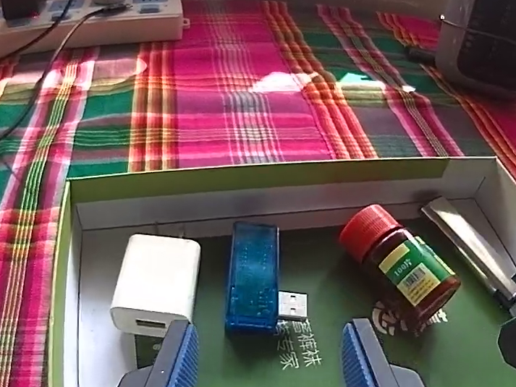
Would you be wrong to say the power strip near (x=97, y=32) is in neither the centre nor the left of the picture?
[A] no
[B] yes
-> [B] yes
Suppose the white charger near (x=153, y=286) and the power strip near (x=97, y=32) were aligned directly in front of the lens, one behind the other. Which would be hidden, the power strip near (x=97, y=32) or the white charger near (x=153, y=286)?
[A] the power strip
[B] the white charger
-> [A] the power strip
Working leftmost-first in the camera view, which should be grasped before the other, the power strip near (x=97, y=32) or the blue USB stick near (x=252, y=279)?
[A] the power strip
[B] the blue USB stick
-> [A] the power strip
